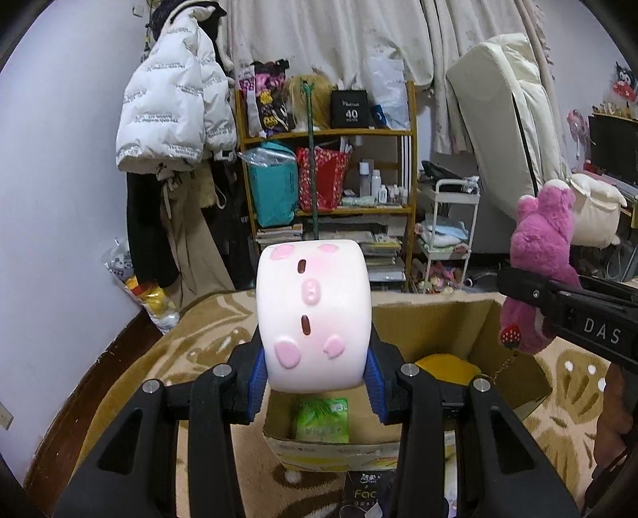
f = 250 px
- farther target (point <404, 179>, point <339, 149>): Point <404, 179>.
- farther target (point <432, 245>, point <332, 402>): Point <432, 245>.
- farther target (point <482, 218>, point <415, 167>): Point <482, 218>.
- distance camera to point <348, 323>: 9.3 cm.
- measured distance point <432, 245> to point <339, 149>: 51.1 cm.
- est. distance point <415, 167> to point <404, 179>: 23.6 cm.
